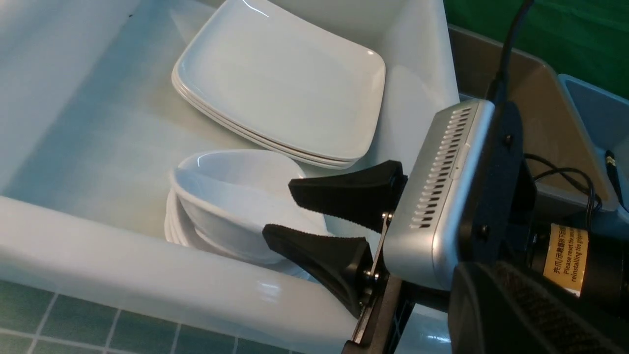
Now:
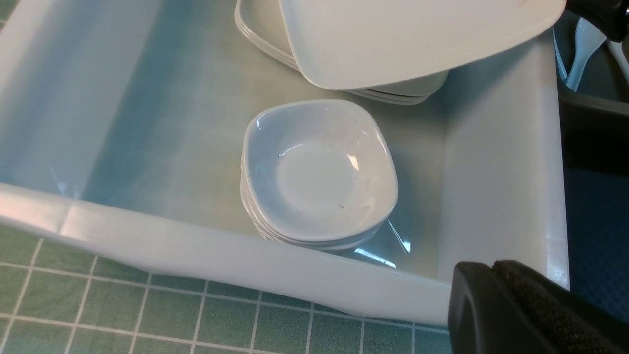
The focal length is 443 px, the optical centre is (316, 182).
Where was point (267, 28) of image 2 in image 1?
[203, 87]
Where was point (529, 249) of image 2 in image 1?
hidden
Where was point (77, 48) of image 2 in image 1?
[6, 68]
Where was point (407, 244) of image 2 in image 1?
hidden
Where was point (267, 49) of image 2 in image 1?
[202, 106]
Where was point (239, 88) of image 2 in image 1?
[169, 140]
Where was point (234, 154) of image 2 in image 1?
[159, 200]
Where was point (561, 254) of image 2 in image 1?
hidden
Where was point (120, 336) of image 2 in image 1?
out of view
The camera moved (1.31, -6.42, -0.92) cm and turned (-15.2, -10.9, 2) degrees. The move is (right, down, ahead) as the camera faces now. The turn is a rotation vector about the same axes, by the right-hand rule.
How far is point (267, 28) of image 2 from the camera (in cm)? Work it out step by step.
Same point in image 1: (203, 87)
Lens distortion: small
Without the rotation = (203, 87) rotated by (15.2, 10.9, -2) degrees = (278, -39)
Disparity in y = -39 − 28 = -67 px
Pixels from centre = -39 − 182 = -221 px
Depth = (focal length × move down − pixels from centre × move ahead) / disparity = (443 × (-6.42) − (-221) × (-0.92)) / (-67) = (-2844.06 − 203.32) / (-67) = -3047.38 / (-67) = 45.5 cm
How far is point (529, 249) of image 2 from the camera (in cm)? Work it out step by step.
Same point in image 1: hidden, so can't triangulate
Estimated depth ≈ 31.6 cm
